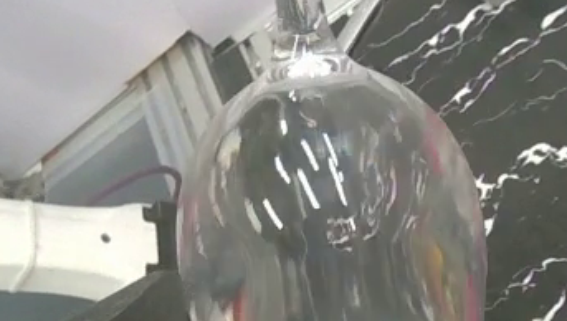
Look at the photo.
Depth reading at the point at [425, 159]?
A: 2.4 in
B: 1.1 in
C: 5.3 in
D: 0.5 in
C
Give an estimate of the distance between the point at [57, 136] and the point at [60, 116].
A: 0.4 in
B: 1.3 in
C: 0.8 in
B
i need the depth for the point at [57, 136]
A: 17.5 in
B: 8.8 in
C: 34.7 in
C
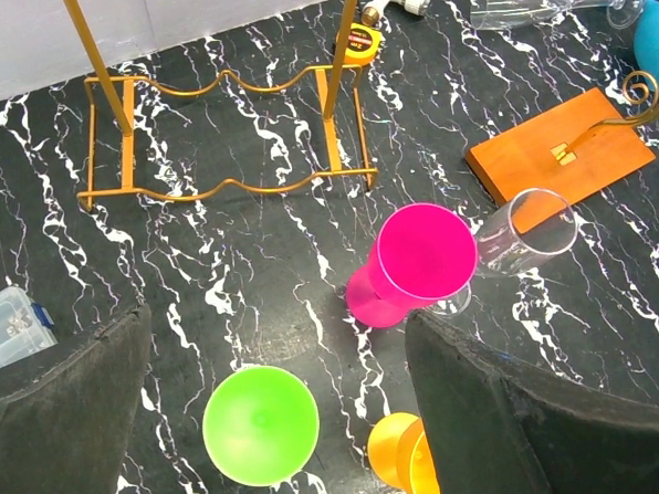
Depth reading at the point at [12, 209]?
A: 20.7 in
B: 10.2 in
A
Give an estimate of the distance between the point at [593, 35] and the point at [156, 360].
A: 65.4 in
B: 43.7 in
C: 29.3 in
C
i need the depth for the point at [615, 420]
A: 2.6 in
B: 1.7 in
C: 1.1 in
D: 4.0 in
A
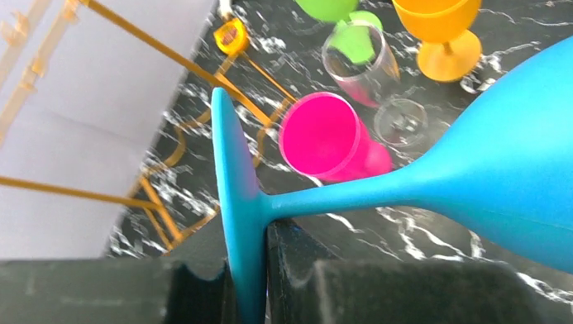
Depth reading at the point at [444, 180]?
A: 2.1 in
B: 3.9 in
B
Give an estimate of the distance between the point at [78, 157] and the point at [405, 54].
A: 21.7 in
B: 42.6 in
A
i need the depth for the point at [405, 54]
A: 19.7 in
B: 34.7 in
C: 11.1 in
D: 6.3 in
A
